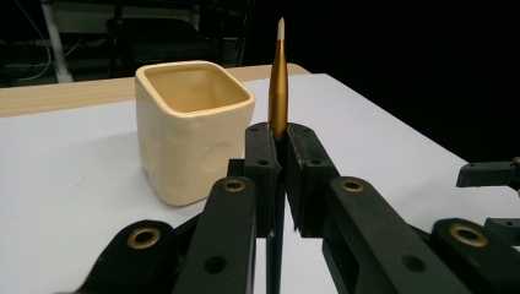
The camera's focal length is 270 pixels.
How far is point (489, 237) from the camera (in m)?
0.06
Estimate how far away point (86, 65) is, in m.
1.62
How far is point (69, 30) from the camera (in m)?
1.34
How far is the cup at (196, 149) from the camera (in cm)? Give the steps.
Real size ≈ 13.5 cm
Edge pixels: (193, 61), (199, 200)
Size in the image = sqrt((199 - 193)^2 + (200 - 61)^2) = 139 px
Distance from the camera = focal length * real size / size in the image = 270 * 13.5 / 139 = 26.2 cm
